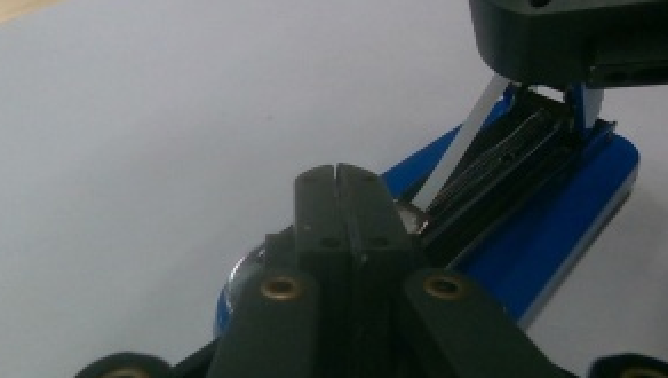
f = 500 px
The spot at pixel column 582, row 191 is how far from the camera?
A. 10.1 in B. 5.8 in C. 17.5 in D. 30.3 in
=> B
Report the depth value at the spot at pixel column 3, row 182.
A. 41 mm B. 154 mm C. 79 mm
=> B
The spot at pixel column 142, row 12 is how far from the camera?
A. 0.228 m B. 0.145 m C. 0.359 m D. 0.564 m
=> A
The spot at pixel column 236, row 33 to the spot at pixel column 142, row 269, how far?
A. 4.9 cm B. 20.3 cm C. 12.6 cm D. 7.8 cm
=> C
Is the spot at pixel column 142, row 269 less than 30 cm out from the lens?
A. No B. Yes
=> B
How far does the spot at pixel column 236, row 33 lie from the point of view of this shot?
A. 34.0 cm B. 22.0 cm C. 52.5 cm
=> B
